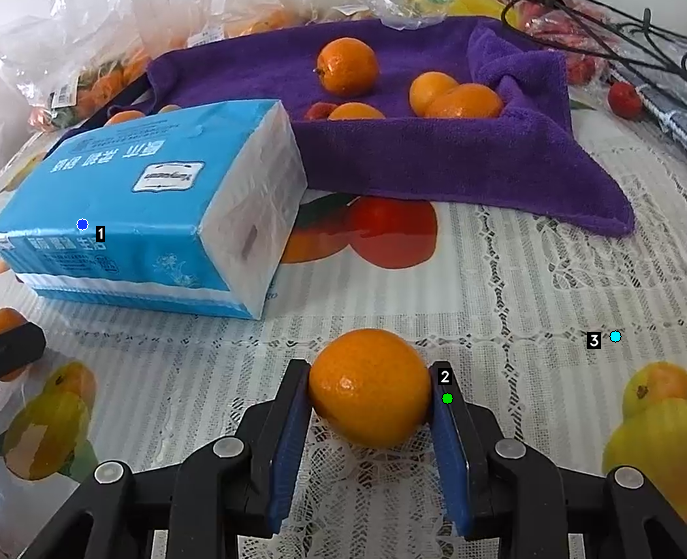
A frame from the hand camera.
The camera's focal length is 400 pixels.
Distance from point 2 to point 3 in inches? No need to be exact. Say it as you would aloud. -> Three inches.
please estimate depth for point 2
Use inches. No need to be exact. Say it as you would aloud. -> Four inches.
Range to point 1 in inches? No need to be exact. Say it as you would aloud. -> Five inches.
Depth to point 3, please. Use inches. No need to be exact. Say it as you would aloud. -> Five inches.
